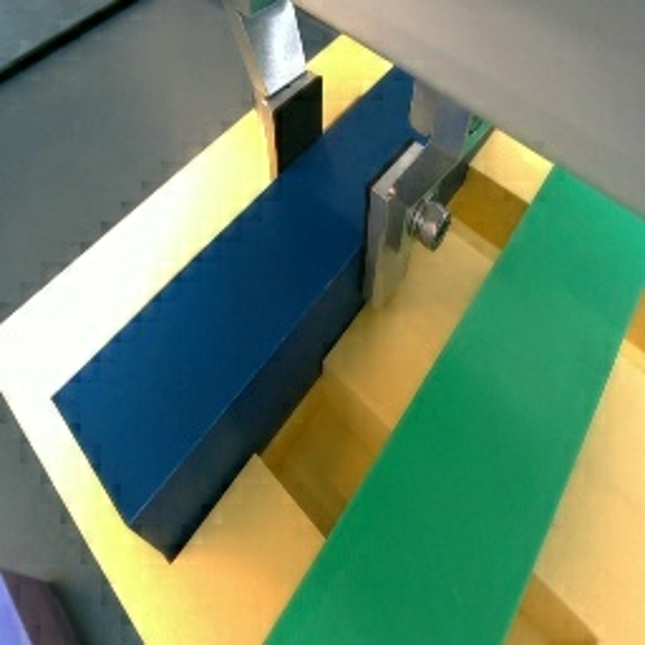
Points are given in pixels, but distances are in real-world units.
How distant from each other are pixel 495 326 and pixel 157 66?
30.5 centimetres

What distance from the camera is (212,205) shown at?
0.17m

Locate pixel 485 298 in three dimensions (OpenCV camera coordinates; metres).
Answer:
(0.050, -0.005, 0.115)

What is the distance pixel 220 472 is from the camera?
4.84 inches

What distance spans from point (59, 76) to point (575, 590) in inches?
15.36

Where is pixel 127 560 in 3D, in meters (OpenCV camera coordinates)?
(-0.053, 0.051, 0.110)

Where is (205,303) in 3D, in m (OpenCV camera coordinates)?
(-0.036, -0.005, 0.128)

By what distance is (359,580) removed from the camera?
3.35 inches

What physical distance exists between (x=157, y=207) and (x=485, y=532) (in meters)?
0.15

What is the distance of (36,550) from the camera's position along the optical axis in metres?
0.16

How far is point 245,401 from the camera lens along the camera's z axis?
0.12 meters

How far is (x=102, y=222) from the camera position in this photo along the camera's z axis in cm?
23.8

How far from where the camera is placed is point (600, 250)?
12.2 centimetres

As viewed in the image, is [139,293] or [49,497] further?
[49,497]

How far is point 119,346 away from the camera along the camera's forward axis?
0.12 m

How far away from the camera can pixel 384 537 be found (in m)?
0.09

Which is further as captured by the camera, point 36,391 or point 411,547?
point 36,391

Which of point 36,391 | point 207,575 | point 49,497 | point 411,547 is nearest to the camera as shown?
point 411,547

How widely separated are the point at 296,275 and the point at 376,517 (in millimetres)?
65

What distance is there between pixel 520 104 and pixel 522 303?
6.4cm

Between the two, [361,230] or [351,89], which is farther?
[351,89]

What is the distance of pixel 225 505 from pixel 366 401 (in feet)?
0.17

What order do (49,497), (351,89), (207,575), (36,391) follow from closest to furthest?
(207,575) → (36,391) → (49,497) → (351,89)
